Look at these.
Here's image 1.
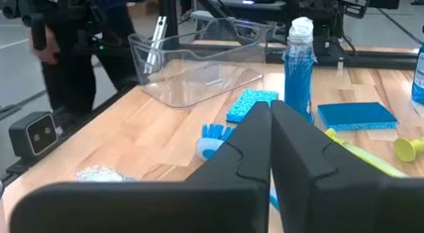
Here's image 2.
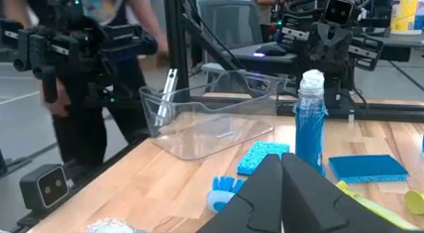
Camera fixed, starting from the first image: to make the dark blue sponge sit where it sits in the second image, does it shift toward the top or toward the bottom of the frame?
Toward the bottom

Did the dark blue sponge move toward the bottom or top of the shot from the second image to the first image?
Top

